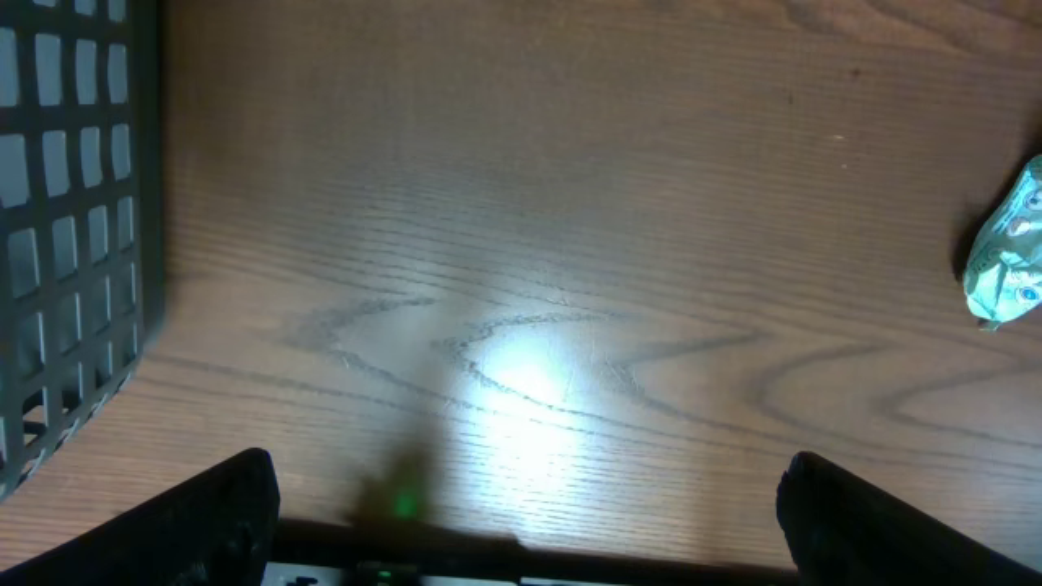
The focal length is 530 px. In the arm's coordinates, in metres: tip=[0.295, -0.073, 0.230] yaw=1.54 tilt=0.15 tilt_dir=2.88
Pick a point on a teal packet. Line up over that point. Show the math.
Teal packet: at (1003, 267)
Where the gripper would land: (510, 228)
Offset right in the image ≈ 0.283 m
Offset up in the image ≈ -0.013 m
Image right, in the arm's axes = (cos(yaw), sin(yaw)) = (cos(1.54), sin(1.54)) = (0.031, 1.000)
Image up, in the arm's axes = (-sin(yaw), cos(yaw)) = (-1.000, 0.031)
Move = offset right × image right + offset up × image up = 0.283 × (0.031, 1.000) + (-0.013) × (-1.000, 0.031) = (0.022, 0.283) m
New position = tip + move = (0.295, -0.073) + (0.022, 0.283) = (0.317, 0.210) m
Length of the move = √(0.022² + 0.283²) = 0.284 m
Lined up before moving (within 0.02 m)? 0.284 ≥ 0.02, so no
